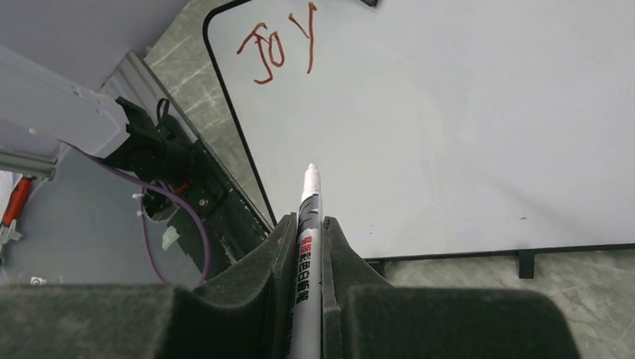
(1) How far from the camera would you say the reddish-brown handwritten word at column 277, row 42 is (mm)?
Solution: 347mm.
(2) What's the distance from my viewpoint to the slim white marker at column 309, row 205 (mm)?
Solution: 150mm.
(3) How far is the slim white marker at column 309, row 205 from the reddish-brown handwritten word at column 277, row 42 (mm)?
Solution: 245mm.
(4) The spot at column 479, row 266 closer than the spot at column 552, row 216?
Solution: No.
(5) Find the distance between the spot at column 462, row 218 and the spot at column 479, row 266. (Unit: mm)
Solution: 71mm.
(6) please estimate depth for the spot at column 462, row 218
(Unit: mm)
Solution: 352mm.
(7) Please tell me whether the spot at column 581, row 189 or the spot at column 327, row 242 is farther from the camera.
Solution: The spot at column 581, row 189.
